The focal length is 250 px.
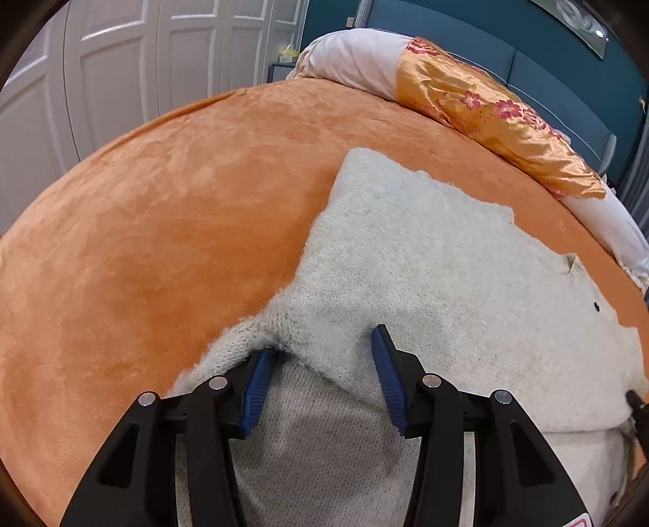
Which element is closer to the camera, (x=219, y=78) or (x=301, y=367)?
(x=301, y=367)

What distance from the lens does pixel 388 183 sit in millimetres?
166

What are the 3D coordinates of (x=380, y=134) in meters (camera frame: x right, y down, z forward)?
(0.083, -0.211, 0.336)

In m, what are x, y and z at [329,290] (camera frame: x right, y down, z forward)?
(0.002, 0.008, 0.117)

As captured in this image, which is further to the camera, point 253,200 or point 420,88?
point 420,88

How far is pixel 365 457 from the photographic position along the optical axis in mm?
81

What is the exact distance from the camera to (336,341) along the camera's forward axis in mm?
105

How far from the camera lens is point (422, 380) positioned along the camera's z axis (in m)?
0.075

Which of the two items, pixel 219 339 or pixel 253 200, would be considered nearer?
pixel 219 339

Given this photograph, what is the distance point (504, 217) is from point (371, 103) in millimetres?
458

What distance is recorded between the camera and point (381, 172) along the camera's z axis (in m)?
0.172

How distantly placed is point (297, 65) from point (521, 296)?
923 mm

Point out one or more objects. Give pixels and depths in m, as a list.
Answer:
- orange bedspread [162,202]: 0.156 m
- orange floral pillow [499,117]: 0.459 m
- fluffy white knit sweater [425,260]: 0.145 m

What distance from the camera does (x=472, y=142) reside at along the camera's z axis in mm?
518

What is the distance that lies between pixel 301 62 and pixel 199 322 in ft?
2.926

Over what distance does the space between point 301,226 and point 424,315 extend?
97mm

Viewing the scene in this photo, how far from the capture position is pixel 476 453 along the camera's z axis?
55 mm

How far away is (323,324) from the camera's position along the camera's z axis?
0.107 metres
